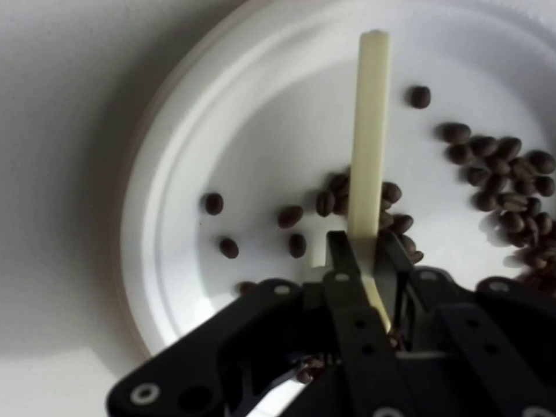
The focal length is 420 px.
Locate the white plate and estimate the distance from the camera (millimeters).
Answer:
[156,174], 157 millimeters

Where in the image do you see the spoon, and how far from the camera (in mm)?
[367, 145], 147 mm

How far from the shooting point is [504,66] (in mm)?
166

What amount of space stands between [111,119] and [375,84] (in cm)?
10.1

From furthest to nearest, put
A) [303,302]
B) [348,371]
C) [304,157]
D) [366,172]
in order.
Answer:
[304,157] → [366,172] → [303,302] → [348,371]

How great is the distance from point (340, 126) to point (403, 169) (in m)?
0.033

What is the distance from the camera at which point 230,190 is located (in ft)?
0.591

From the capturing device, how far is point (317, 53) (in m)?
0.158

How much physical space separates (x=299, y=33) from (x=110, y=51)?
0.070 metres

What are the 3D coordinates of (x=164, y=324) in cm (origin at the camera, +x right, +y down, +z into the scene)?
(-4.8, 4.9, 18.2)

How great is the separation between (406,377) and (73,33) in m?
0.156

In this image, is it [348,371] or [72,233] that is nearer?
[348,371]

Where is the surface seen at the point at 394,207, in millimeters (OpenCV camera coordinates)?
(50, -1, 182)

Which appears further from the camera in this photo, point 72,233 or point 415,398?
point 72,233

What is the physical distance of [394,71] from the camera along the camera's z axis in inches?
6.37

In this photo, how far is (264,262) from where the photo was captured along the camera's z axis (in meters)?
0.194

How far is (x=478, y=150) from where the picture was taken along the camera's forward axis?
0.579ft

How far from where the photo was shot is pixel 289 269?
7.67 inches

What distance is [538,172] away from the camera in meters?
0.182
